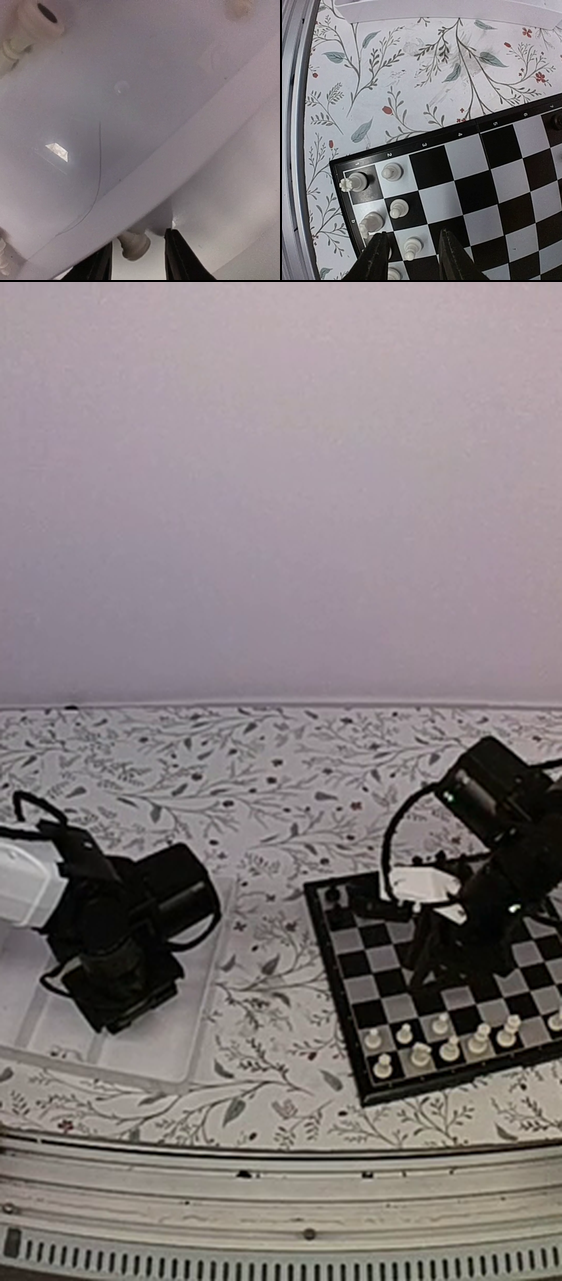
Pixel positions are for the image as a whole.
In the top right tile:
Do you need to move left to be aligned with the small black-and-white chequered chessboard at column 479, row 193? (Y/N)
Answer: N
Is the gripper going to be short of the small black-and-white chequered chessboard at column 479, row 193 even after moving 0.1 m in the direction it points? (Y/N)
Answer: N
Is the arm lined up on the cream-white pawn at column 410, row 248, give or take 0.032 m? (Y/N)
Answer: N
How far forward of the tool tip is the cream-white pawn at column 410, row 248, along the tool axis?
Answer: 0.038 m
